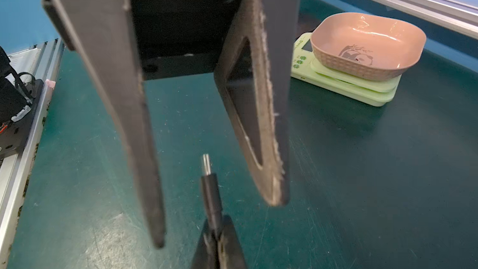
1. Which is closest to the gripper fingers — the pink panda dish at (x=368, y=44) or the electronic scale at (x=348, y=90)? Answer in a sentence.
Closer one's the electronic scale.
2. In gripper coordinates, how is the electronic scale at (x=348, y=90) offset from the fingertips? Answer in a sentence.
Shift 0.208 m to the right, 0.037 m down and 0.254 m forward.
